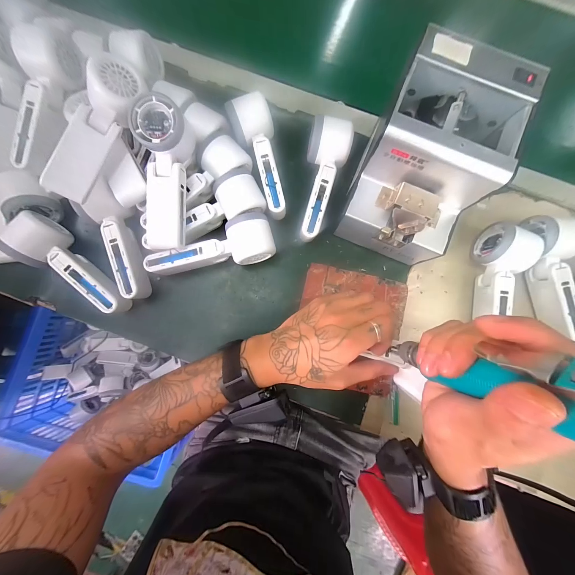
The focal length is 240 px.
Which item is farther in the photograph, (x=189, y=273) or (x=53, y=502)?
(x=189, y=273)

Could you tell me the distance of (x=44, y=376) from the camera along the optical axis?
0.655m

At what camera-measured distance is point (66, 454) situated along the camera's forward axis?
243 millimetres

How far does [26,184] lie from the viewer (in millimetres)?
305

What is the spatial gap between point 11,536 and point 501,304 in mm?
533

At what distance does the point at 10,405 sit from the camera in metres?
0.611

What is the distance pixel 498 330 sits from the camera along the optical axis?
5.52 inches

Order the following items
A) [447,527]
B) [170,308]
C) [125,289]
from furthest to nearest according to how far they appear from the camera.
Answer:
1. [170,308]
2. [125,289]
3. [447,527]

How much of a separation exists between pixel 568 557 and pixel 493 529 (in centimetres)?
26.1

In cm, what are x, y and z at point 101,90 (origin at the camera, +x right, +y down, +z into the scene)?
(-20.2, -21.4, 26.5)

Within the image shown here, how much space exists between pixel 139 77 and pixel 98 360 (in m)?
0.715

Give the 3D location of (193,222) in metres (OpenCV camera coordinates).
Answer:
(-0.122, -0.084, 0.316)

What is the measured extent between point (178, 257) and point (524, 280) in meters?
0.484

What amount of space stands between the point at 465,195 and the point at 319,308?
0.205 meters

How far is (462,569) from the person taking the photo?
0.759ft

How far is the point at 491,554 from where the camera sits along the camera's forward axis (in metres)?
0.218

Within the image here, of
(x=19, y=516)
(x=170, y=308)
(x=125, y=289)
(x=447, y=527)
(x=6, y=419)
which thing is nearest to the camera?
(x=19, y=516)

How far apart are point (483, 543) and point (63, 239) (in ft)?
1.838

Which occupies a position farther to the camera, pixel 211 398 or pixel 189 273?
pixel 189 273

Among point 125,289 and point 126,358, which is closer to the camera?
point 125,289

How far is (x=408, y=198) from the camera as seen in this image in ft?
0.850

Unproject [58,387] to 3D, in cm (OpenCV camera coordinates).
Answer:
(-67.5, 29.6, 72.1)

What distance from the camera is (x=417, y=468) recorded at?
0.222m
